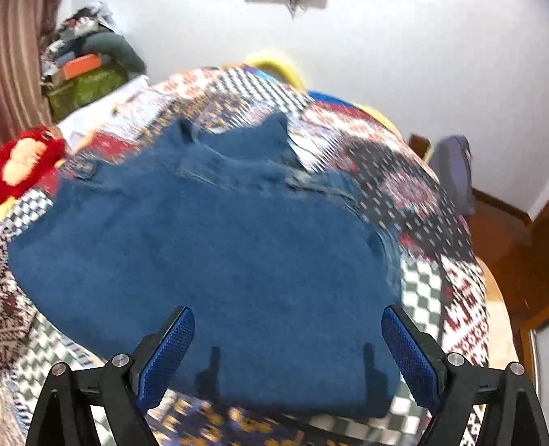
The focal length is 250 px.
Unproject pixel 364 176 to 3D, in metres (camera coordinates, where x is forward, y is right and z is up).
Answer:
(0.342, 0.130, 0.068)

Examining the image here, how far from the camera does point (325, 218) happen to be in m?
0.238

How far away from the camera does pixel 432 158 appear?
116.5cm

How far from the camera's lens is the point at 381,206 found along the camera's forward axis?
0.308 metres

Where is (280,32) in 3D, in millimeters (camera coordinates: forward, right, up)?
(1035, 16, 1008)

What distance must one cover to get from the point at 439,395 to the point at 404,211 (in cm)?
29.3

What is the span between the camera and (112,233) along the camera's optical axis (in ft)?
0.770

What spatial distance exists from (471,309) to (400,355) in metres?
0.202

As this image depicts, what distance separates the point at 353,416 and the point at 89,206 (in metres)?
0.368

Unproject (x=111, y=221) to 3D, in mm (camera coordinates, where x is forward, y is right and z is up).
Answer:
(242, -186, 4)

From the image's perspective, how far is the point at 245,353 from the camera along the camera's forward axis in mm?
165

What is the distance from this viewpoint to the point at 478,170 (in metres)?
1.217

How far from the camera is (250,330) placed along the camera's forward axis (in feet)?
0.583

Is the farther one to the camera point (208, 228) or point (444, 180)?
point (444, 180)

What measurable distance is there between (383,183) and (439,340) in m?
0.233

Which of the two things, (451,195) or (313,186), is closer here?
(313,186)

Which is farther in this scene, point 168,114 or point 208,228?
point 168,114

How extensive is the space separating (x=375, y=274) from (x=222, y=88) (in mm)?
525

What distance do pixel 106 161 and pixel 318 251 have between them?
1.034ft

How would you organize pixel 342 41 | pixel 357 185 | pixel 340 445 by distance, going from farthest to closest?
pixel 342 41 → pixel 357 185 → pixel 340 445

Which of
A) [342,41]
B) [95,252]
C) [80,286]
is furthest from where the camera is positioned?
[342,41]

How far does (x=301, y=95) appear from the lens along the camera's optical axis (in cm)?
55.8

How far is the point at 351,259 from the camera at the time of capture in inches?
8.38
